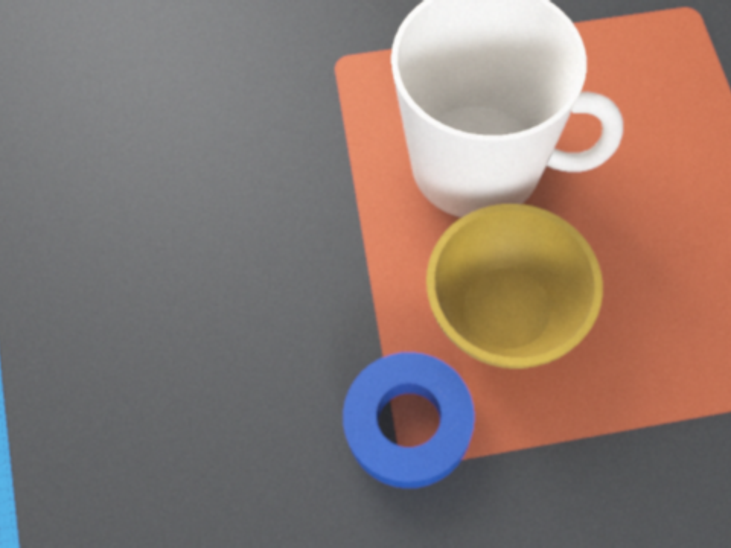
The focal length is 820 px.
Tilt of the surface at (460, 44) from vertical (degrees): 5
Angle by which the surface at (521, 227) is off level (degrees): 71
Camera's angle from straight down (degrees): 24
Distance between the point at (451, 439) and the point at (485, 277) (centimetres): 9.3
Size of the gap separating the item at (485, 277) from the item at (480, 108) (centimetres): 1.0
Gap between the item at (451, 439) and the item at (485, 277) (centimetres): 1.1
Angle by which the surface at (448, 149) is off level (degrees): 85
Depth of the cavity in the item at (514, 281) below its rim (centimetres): 3.6
